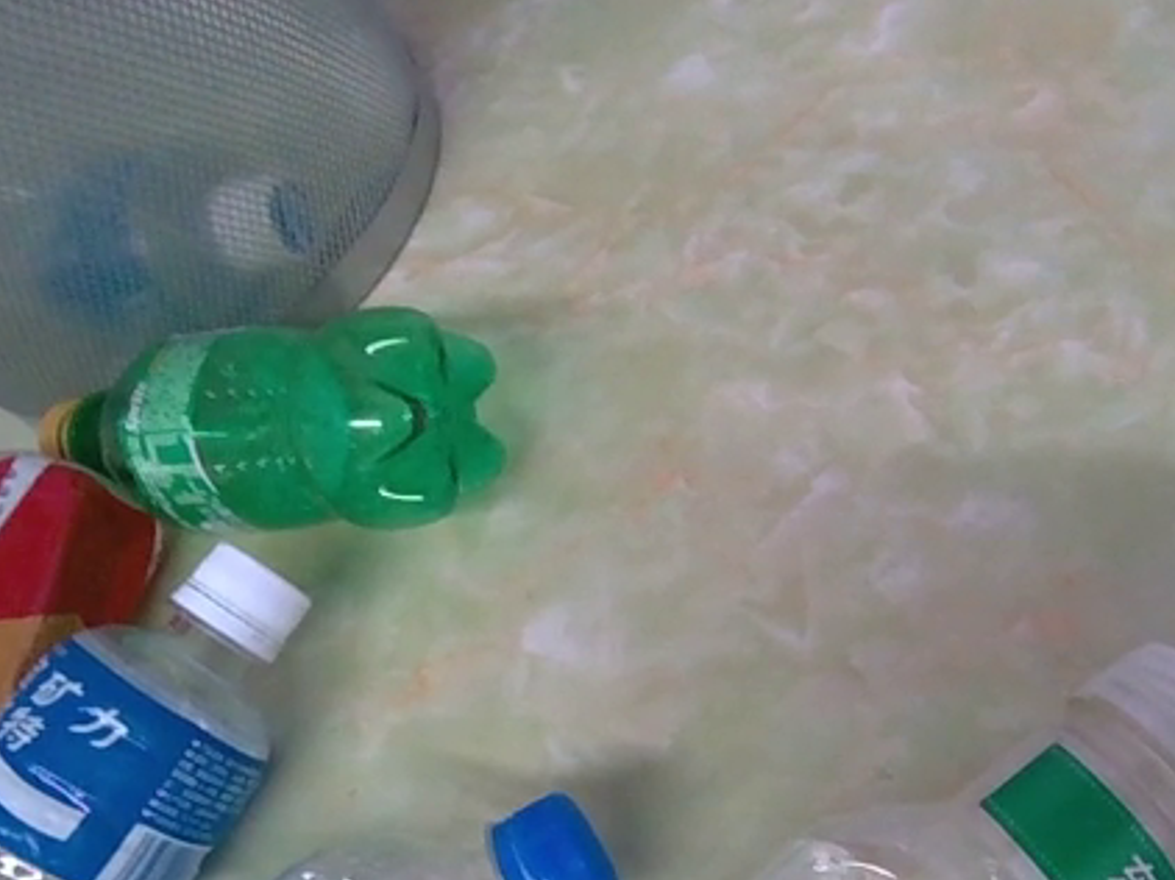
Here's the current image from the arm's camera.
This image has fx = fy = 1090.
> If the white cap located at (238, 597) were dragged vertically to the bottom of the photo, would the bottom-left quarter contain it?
yes
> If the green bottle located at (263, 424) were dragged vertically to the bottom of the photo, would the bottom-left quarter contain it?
yes
